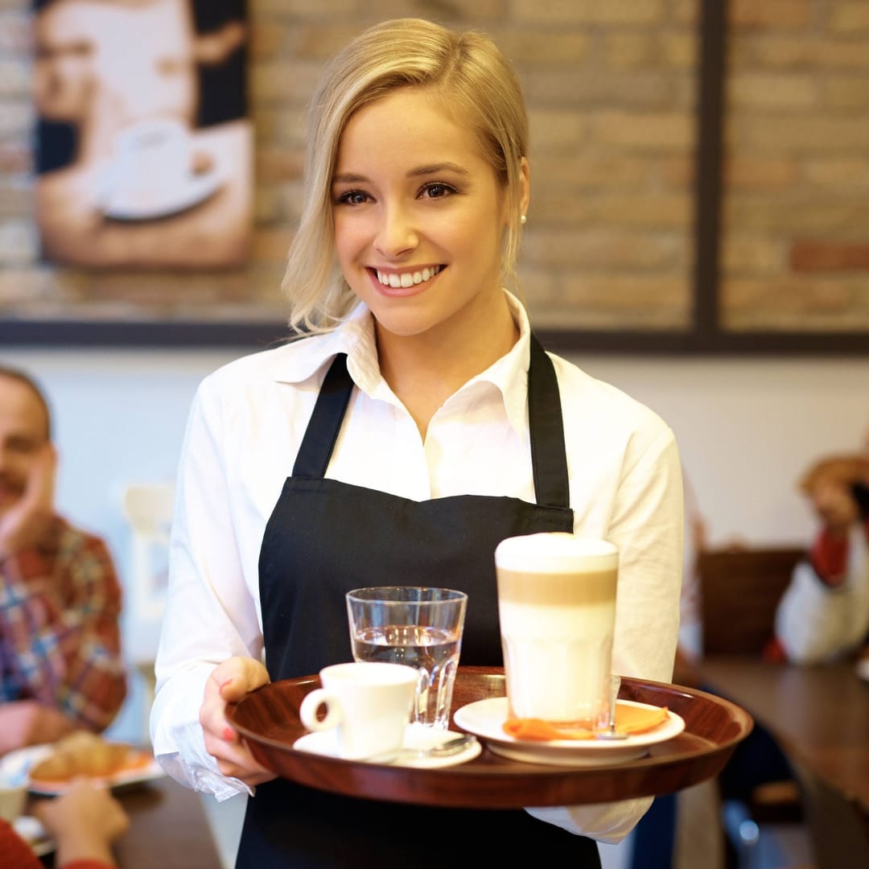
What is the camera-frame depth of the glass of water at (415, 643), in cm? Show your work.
Edge pixels: (413, 586), (413, 724)
Physical size parallel to the image plane ≈ 11.4 cm
Size in the image = 724 - 586 = 138 px
Focal length ≈ 1480 px
Depth = focal length * physical size / size in the image = 1480 * 11.4 / 138 = 122.3 cm
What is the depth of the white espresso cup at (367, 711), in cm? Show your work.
Edge pixels: (299, 709), (413, 709)
Physical size parallel to the image plane ≈ 8.6 cm
Size in the image = 413 - 299 = 114 px
Depth = focal length * physical size / size in the image = 1480 * 8.6 / 114 = 111.6 cm
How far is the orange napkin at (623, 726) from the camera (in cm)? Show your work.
Edge pixels: (503, 731), (668, 714)
Physical size parallel to the image plane ≈ 13.1 cm
Size in the image = sqrt((668 - 503)^2 + (731 - 714)^2) = 166 px
Depth = focal length * physical size / size in the image = 1480 * 13.1 / 166 = 116.8 cm
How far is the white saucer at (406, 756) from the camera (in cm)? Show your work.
Edge pixels: (302, 736), (479, 755)
Physical size parallel to the image plane ≈ 14.1 cm
Size in the image = sqrt((479 - 302)^2 + (755 - 736)^2) = 178 px
Depth = focal length * physical size / size in the image = 1480 * 14.1 / 178 = 117.2 cm
